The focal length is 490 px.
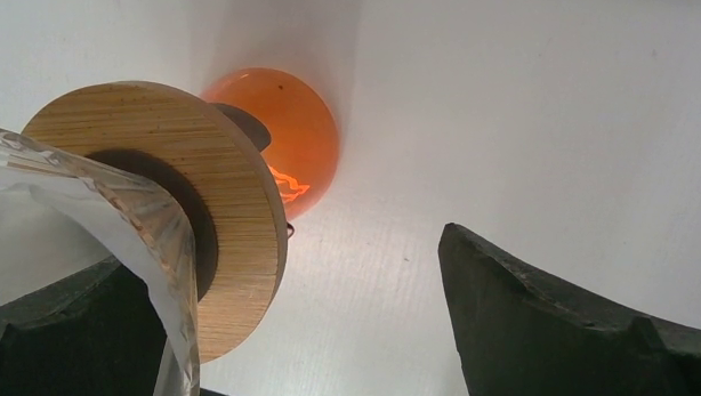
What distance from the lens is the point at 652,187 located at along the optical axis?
0.265 metres

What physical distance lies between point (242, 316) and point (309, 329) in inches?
6.97

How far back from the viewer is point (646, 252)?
0.908 ft

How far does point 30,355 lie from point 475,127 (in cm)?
23.7

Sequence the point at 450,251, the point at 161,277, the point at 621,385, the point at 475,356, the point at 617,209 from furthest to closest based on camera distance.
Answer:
the point at 617,209 > the point at 450,251 > the point at 475,356 > the point at 161,277 > the point at 621,385

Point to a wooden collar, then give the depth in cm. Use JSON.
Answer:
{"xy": [207, 190], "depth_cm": 14.3}

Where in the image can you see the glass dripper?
(142,212)

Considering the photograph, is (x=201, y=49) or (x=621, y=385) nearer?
(x=621, y=385)

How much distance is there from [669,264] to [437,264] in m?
0.122

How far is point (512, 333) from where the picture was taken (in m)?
0.100

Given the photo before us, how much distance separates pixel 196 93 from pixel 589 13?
0.696 ft

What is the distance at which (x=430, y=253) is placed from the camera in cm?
29.5

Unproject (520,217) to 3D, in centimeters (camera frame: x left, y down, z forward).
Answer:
(-9.3, 1.0, 28.1)

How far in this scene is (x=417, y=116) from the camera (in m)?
0.270

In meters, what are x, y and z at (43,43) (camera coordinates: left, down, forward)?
(0.189, -0.095, 0.286)

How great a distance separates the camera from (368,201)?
290 mm

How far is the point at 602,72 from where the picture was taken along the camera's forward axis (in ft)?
0.820

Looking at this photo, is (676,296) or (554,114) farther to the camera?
(676,296)

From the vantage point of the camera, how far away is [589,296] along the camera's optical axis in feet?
0.313
